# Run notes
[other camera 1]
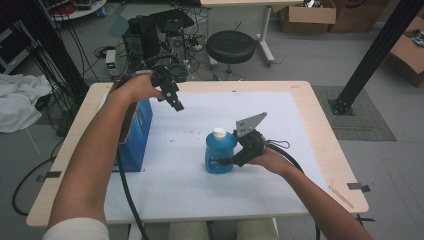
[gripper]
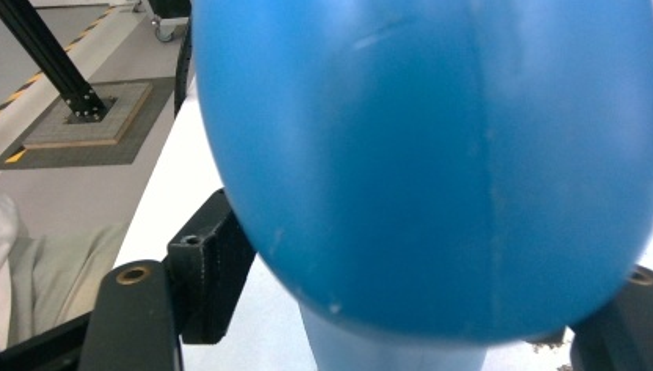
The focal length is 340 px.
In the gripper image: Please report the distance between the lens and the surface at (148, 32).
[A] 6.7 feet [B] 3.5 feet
A

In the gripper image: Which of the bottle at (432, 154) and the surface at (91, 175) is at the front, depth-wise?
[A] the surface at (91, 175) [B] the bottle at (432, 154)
B

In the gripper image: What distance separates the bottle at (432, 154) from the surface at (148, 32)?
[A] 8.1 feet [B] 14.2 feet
A

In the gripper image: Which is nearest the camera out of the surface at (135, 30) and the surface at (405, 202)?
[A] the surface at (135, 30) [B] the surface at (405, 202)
B

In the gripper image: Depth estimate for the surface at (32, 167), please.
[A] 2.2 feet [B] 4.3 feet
B

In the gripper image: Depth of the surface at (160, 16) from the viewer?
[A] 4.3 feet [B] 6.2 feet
B

